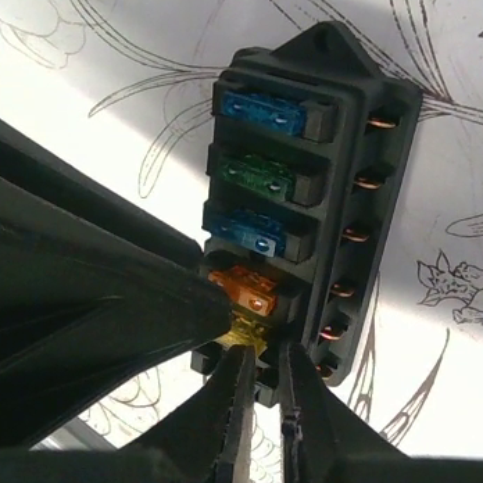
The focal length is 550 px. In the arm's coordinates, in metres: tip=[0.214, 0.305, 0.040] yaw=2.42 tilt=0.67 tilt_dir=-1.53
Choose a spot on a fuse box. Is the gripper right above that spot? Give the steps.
Fuse box: at (312, 140)
Going straight down, the gripper lands at: (310, 305)
Offset right in the image ~ 0.016 m
Offset up in the image ~ 0.058 m
Image right, in the arm's axes = (cos(yaw), sin(yaw)) = (cos(2.42), sin(2.42)) = (-0.751, 0.661)
Image up, in the arm's axes = (-sin(yaw), cos(yaw)) = (-0.661, -0.751)
Move = offset right * image right + offset up * image up = 0.016 * (-0.751, 0.661) + 0.058 * (-0.661, -0.751) = (-0.050, -0.033) m
New position = tip + move = (0.214, 0.305) + (-0.050, -0.033) = (0.164, 0.272) m
Distance to move = sqrt((-0.050)**2 + (-0.033)**2) = 0.060 m
Lined up (within 0.02 m)? 0.060 >= 0.02, so no
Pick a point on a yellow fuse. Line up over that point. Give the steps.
Yellow fuse: at (247, 332)
Going straight down, the gripper lands at: (310, 305)
Offset right in the image ~ -0.003 m
Offset up in the image ~ 0.005 m, ignoring height (the point only appears below the landing spot because of the viewpoint)
Image right, in the arm's axes = (cos(yaw), sin(yaw)) = (cos(2.42), sin(2.42)) = (-0.751, 0.661)
Image up, in the arm's axes = (-sin(yaw), cos(yaw)) = (-0.661, -0.751)
Move = offset right * image right + offset up * image up = -0.003 * (-0.751, 0.661) + 0.005 * (-0.661, -0.751) = (-0.001, -0.006) m
New position = tip + move = (0.214, 0.305) + (-0.001, -0.006) = (0.213, 0.299) m
Distance to move = sqrt((-0.001)**2 + (-0.006)**2) = 0.006 m
Lined up to begin with (within 0.02 m)? 0.006 < 0.02, so yes
